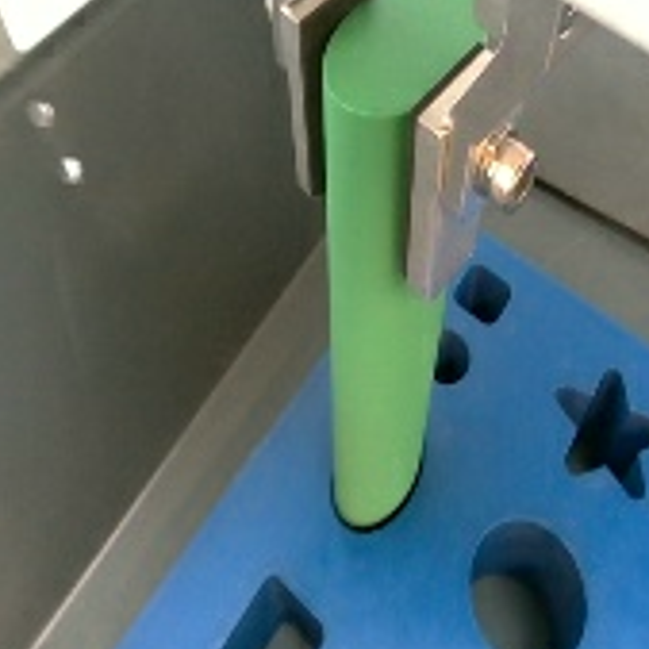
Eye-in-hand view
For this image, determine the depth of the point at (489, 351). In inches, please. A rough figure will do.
About 11 inches.
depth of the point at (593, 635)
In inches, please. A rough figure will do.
About 8 inches.
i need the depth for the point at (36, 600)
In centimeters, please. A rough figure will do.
About 27 centimeters.
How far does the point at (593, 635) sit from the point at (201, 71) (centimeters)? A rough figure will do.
About 24 centimeters.
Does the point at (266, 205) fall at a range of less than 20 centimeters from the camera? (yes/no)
No.
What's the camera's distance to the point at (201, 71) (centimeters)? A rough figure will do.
About 28 centimeters.
